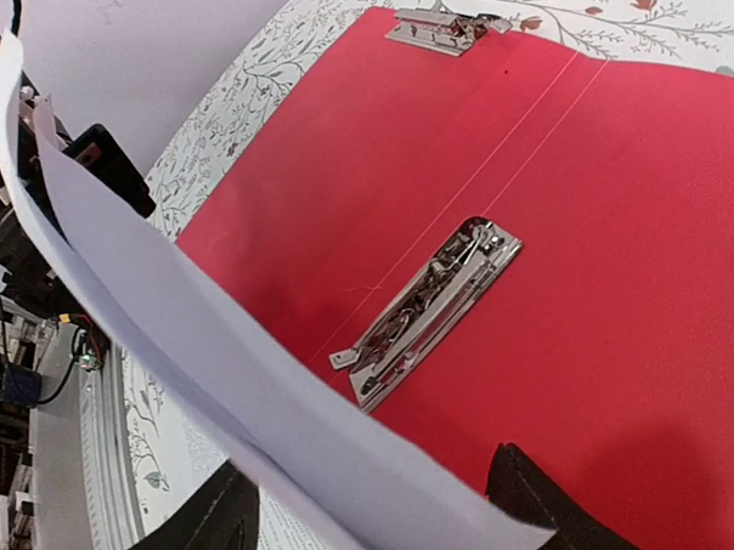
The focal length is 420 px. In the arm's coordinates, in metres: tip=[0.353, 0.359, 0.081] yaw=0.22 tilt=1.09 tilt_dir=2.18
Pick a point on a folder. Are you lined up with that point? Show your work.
Folder: pixel (634, 210)
Spot straight below the gripper: (481, 463)
Offset right in the image ≈ 0.081 m
Offset up in the image ≈ 0.083 m
Image right, in the arm's axes = (cos(yaw), sin(yaw)) = (cos(0.22), sin(0.22)) = (0.976, 0.218)
Image up, in the arm's axes = (-sin(yaw), cos(yaw)) = (-0.218, 0.976)
Move = offset right × image right + offset up × image up = 0.081 × (0.976, 0.218) + 0.083 × (-0.218, 0.976) = (0.061, 0.099) m
New position = tip + move = (0.353, 0.359) + (0.061, 0.099) = (0.414, 0.458) m
Length of the move = √(0.061² + 0.099²) = 0.116 m
Lined up (within 0.02 m)? 0.116 ≥ 0.02, so no
